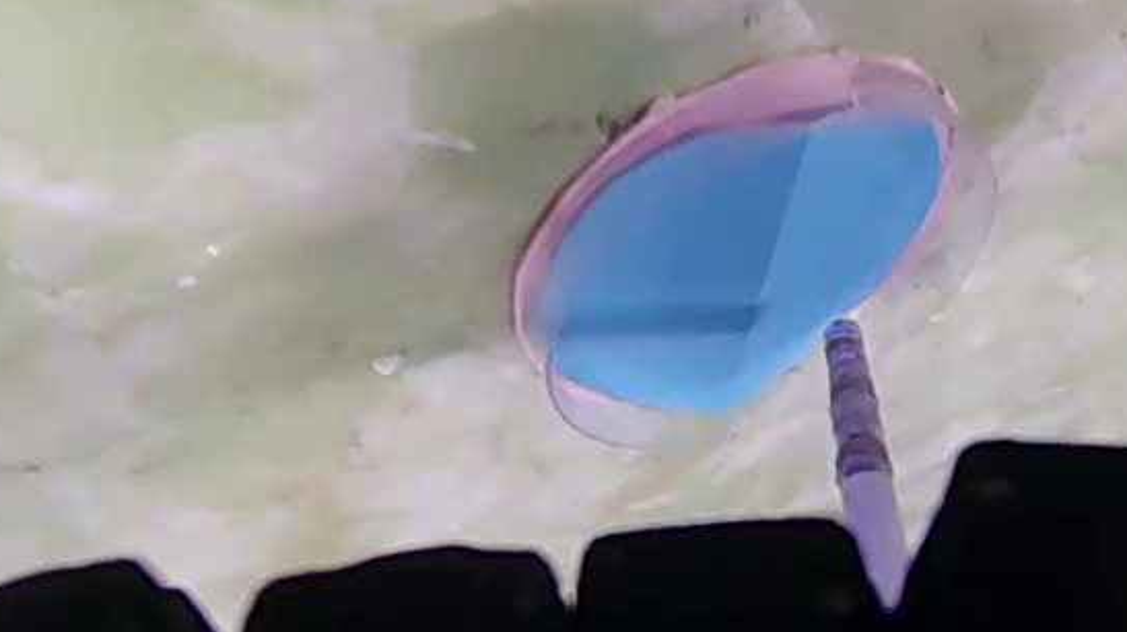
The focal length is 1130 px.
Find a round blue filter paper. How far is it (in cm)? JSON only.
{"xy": [740, 239], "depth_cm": 19.9}
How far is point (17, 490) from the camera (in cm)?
17.5
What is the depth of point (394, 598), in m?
0.067
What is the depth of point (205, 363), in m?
0.170
